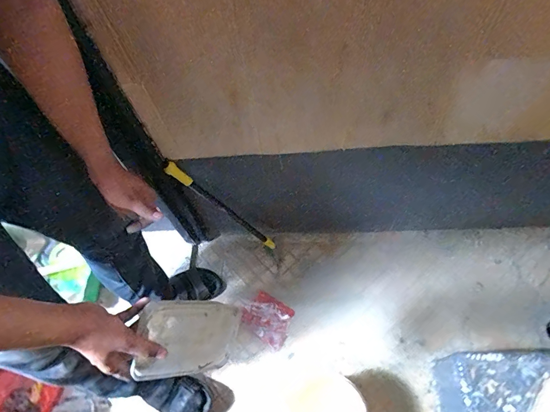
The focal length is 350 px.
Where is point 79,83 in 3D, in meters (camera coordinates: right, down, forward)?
(-0.289, -0.182, 0.519)

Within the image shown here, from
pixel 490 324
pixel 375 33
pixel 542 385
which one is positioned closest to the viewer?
pixel 375 33

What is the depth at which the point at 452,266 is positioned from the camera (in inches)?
49.17

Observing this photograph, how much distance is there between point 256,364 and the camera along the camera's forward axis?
1120 mm

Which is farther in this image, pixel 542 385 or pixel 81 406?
pixel 81 406

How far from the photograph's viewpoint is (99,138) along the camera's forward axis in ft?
1.834

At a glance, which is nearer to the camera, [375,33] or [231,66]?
[375,33]

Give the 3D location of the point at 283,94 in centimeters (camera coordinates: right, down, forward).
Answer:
(1.6, -22.5, 70.8)

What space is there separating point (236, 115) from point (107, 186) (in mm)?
303

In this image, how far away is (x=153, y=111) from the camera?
0.733m

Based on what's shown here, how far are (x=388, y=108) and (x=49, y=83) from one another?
0.587 m

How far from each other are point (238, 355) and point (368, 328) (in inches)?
16.93

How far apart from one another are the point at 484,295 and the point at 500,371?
33.6 centimetres

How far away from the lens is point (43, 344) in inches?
17.41

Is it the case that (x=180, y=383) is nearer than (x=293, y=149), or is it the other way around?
(x=293, y=149)

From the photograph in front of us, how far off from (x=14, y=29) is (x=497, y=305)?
54.90 inches

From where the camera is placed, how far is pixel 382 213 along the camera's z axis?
1.186 m

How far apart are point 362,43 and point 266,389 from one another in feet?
3.245

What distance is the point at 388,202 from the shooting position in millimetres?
1150

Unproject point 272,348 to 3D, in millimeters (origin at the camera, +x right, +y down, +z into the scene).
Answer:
(-8, 461, 1135)

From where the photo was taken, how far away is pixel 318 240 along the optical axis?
4.292 feet

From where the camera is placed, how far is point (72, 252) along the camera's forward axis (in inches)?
49.50

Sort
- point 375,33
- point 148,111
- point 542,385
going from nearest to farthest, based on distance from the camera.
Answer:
point 375,33
point 148,111
point 542,385
